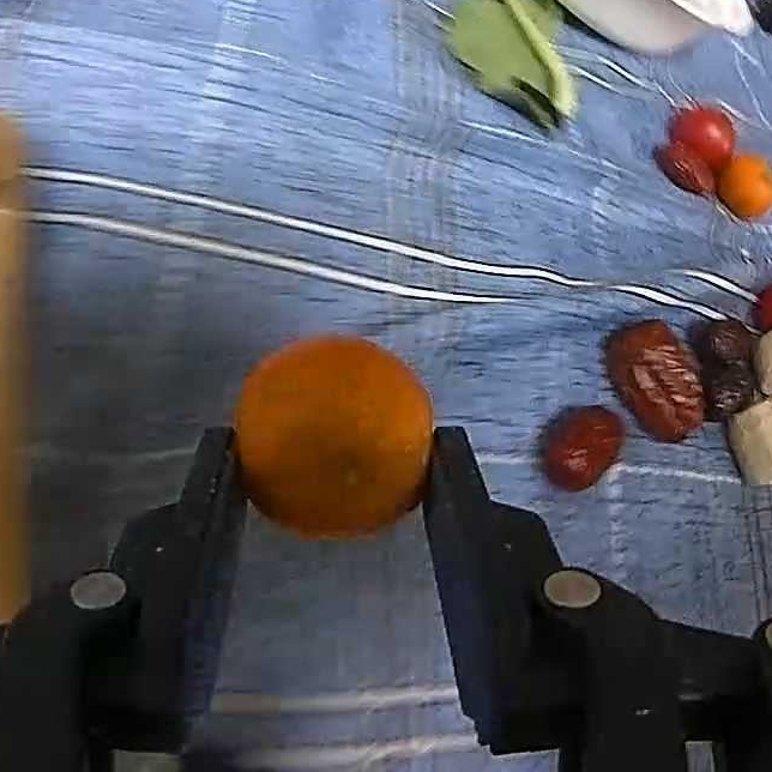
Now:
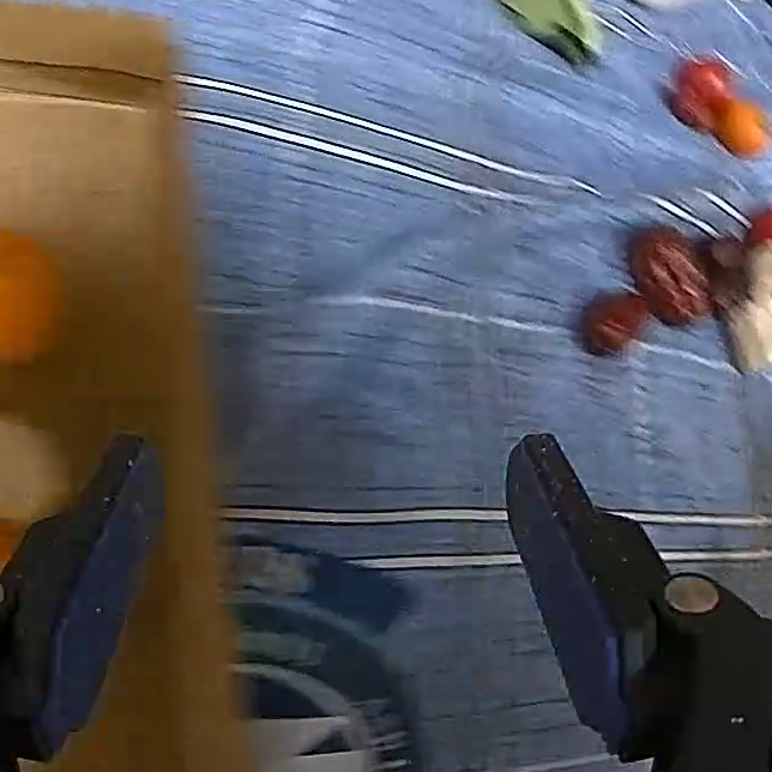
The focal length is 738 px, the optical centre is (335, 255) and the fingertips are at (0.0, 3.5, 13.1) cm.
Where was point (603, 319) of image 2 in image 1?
[572, 442]
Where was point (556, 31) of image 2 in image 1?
[518, 88]
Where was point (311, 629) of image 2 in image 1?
out of view
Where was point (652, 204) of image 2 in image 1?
[633, 293]
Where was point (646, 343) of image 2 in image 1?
[627, 465]
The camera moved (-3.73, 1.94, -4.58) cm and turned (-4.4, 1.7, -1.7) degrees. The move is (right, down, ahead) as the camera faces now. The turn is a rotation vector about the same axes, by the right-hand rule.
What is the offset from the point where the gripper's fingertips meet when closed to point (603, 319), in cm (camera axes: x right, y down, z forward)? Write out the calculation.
In image 1: (572, 442)
Lens distortion: too large to triangulate
Estimated depth ≈ 26.1 cm
Right of the camera ≈ 10.0 cm
Down from the camera ≈ 2.4 cm
From the fingertips = (right, down, depth) − fingertips = (10.0, 2.4, 26.1) − (0.0, 3.5, 13.1) = (10.0, -1.1, 13.0) cm
Between the fingers? no
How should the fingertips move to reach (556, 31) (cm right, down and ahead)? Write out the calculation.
In image 1: (518, 88)
Lens distortion: too large to triangulate
Estimated depth ≈ 32.4 cm
Right of the camera ≈ 10.4 cm
Down from the camera ≈ -10.5 cm
From the fingertips = (right, down, depth) − fingertips = (10.4, -10.5, 32.4) − (0.0, 3.5, 13.1) = (10.4, -14.0, 19.3) cm
Between the fingers? no
